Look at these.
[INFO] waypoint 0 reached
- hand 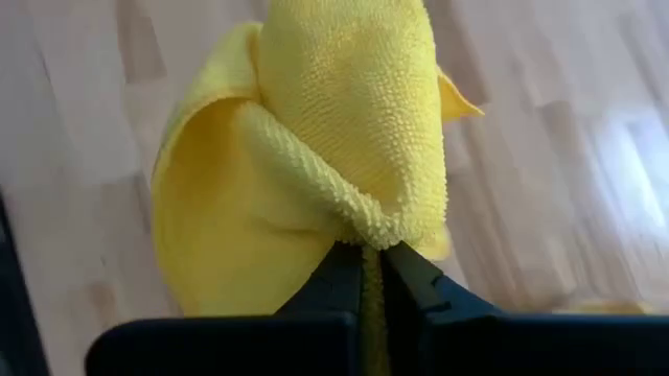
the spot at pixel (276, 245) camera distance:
11.3 cm
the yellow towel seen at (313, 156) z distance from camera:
10.0 cm
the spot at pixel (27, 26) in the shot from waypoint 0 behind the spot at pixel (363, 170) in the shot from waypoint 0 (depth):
16.0 cm
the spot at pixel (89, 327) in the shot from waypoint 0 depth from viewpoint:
24.2 cm
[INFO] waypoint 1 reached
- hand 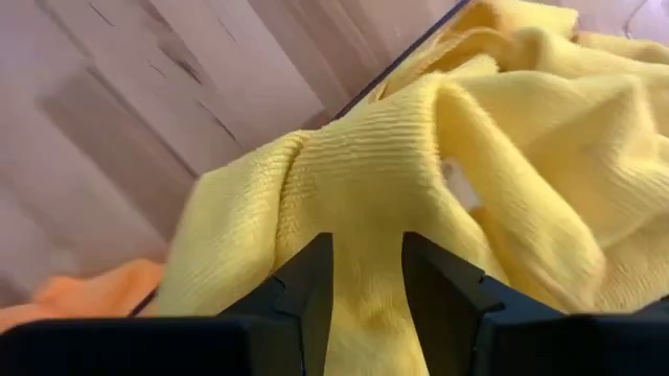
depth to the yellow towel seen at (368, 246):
11.2 cm
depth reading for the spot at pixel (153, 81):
19.8 cm
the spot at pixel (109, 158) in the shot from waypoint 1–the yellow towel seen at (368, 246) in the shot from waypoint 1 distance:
17.8 cm
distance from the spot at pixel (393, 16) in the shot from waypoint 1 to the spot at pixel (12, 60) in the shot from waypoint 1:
21.9 cm
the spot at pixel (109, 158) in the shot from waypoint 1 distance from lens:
20.2 cm
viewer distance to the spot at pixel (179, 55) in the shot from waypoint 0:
27.6 cm
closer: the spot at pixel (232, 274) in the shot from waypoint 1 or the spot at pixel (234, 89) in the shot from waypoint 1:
the spot at pixel (232, 274) in the shot from waypoint 1
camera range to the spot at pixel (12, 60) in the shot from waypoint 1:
18.8 cm
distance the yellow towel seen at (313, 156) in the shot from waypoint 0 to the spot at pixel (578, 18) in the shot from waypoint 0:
39.5 cm
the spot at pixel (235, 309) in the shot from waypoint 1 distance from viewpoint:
6.0 cm
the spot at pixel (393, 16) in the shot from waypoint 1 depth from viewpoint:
20.8 cm
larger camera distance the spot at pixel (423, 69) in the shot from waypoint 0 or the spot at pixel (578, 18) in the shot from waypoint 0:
the spot at pixel (578, 18) in the shot from waypoint 0
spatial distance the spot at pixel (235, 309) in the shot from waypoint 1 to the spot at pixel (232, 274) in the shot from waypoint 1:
3.8 cm
